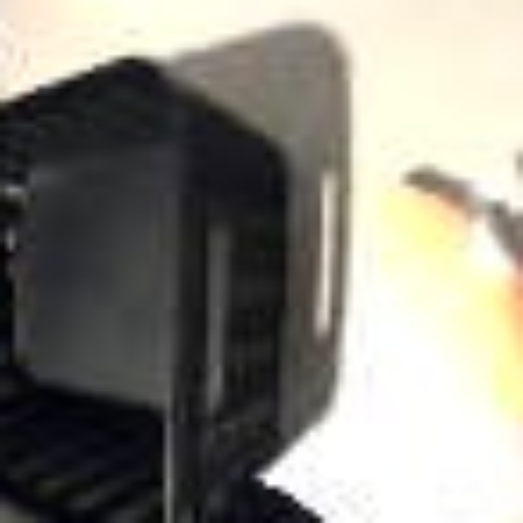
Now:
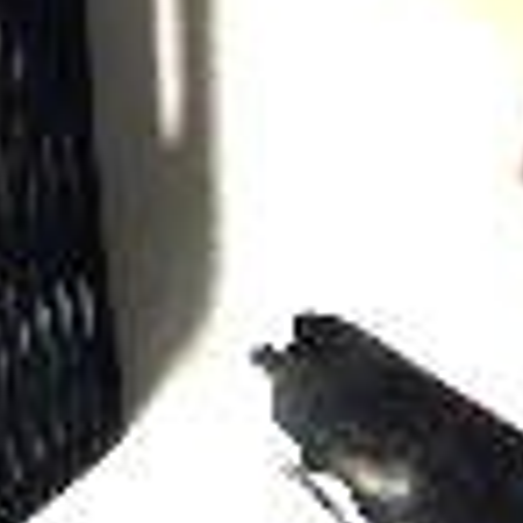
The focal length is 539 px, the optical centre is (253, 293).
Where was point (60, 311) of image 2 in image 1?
[265, 397]
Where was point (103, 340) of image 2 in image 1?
[274, 412]
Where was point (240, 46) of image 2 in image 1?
[353, 300]
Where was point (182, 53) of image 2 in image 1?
[328, 297]
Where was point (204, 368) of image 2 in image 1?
[321, 428]
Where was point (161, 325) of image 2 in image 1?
[302, 408]
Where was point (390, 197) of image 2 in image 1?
[405, 364]
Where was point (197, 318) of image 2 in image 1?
[321, 405]
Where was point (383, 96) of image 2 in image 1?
[406, 328]
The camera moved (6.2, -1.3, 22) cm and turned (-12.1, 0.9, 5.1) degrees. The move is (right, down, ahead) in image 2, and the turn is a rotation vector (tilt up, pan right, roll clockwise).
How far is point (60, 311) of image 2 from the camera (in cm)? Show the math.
Same point in image 1: (265, 397)
Lens distortion: too large to triangulate
Depth by eye ≈ 15.3 cm
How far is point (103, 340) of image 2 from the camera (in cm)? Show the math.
Same point in image 1: (274, 412)
Lens distortion: small
With the camera's turn undone = (274, 412) rotated by (12.1, -0.9, -5.1) degrees = (270, 295)
Parallax in x = 270 - 103 = 167 px
Pixels from centre = 270 - 253 = 17 px
Depth = (focal length · move right - pixels from centre · move ahead) / parallax = (539 · 6.2 - 17 · 22) / 167 = (3341.8 - 374) / 167 = 2967.8 / 167 = 17.8 cm
